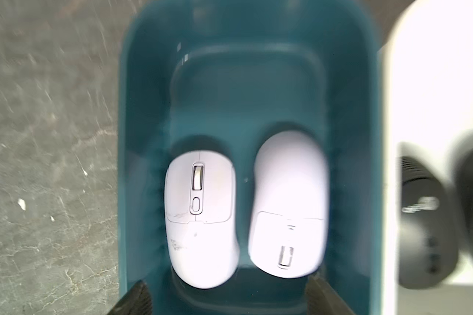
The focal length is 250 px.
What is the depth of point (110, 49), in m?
0.232
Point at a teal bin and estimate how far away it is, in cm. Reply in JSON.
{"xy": [247, 60], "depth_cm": 21.6}
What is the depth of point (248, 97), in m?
0.217
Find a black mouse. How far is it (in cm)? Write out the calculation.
Pixel: (429, 234)
Endpoints: (428, 287), (431, 173)
Span in the image = √((431 − 428)² + (287 − 173)²) = 114 px
True span ≈ 8.5 cm
Distance = focal length × true span / span in the image = 250 × 8.5 / 114 = 18.6 cm
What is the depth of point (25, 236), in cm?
24.1
